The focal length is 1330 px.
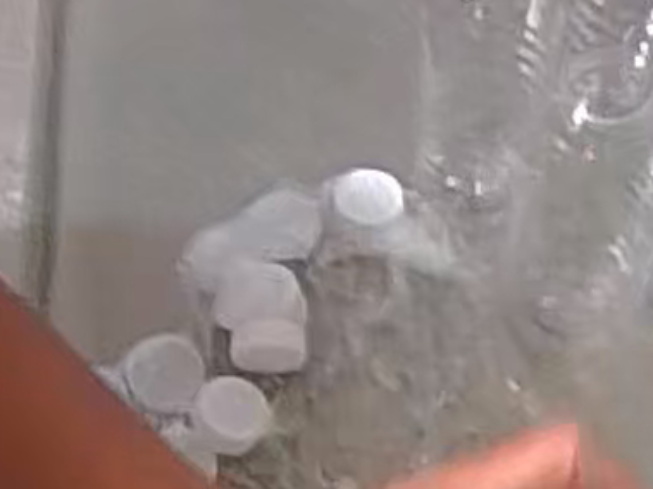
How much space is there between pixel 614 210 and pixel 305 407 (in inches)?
6.41

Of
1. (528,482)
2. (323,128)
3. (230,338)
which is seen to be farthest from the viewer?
(323,128)

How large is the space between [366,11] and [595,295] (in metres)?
0.177

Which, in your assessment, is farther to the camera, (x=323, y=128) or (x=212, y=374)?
(x=323, y=128)

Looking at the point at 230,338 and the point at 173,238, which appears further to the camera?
the point at 173,238

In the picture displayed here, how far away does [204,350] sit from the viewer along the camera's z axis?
22.23 inches

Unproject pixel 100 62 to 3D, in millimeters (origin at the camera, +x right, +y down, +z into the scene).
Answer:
(-113, -91, 659)

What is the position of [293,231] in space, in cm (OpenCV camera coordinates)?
(-1.5, -0.6, 59.1)

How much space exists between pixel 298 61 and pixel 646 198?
0.177 meters

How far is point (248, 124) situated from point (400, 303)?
11.7cm

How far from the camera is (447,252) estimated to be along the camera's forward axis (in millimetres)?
599

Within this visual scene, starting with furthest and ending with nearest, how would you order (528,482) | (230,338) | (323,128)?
(323,128)
(230,338)
(528,482)

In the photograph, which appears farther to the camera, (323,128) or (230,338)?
(323,128)

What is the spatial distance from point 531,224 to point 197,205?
0.500 ft

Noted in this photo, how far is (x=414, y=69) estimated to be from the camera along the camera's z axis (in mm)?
614

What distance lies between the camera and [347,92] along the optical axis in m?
0.620

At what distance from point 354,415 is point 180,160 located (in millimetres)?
156

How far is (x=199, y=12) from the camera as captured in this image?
66.0cm

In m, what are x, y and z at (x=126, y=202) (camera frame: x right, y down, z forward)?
(-0.094, -0.020, 0.623)

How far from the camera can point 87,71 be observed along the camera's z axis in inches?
25.97

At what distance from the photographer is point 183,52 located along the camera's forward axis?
2.149 ft

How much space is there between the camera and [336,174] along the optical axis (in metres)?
0.606

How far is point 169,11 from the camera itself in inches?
26.15
